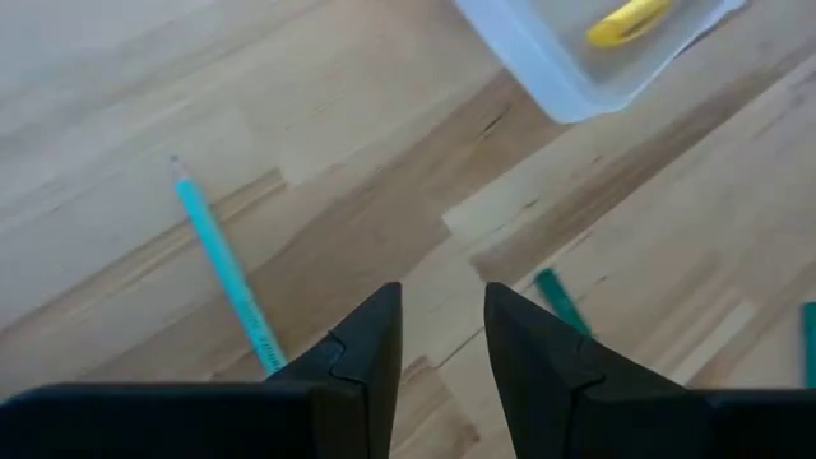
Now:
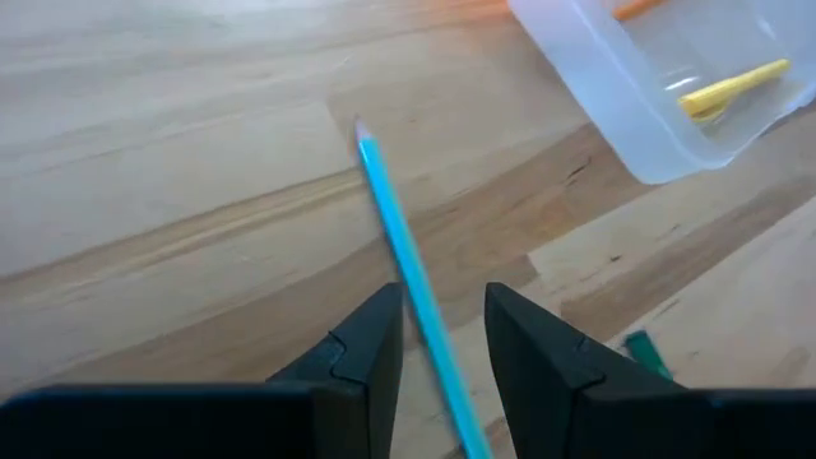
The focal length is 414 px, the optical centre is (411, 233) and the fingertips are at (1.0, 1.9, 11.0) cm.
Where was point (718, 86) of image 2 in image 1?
[641, 2]
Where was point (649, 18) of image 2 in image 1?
out of view
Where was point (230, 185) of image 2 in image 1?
[171, 209]
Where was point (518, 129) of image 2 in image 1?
[430, 93]
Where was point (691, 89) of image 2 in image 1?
[610, 11]
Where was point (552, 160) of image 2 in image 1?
[468, 115]
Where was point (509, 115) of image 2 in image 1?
[419, 79]
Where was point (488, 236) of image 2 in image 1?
[406, 206]
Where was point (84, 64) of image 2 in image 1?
[21, 129]
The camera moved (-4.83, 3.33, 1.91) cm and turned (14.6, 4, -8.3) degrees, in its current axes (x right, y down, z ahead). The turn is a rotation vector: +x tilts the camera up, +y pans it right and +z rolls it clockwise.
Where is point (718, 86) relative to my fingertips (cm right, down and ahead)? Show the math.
Same point in image 1: (641, 2)
Lens distortion: small
Corrected for the turn = (641, 2) rotated by (-14.6, -4, 8.3) degrees = (606, 159)
Shift in x = 606 - 718 = -112 px
Pixels from centre = 606 - 411 = 195 px
Depth = (focal length × move right - pixels from centre × move ahead) / shift = (414 × (-4.83) - 195 × 1.91) / (-112) = (-1999.62 - 372.45) / (-112) = -2372.07 / (-112) = 21.2 cm
Right of the camera ≈ 16.0 cm
Down from the camera ≈ -7.6 cm
Offset = (right, down, depth) - fingertips = (16.0, -7.6, 21.2) - (1.0, 1.9, 11.0) = (15.0, -9.5, 10.2) cm
Between the fingers? no
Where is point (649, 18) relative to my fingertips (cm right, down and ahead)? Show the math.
Same point in image 1: out of view, so can't triangulate
Depth by eye ≈ 24.4 cm
Right of the camera ≈ 14.3 cm
Down from the camera ≈ -12.8 cm
Offset = (right, down, depth) - fingertips = (14.3, -12.8, 24.4) - (1.0, 1.9, 11.0) = (13.3, -14.7, 13.4) cm
Between the fingers? no
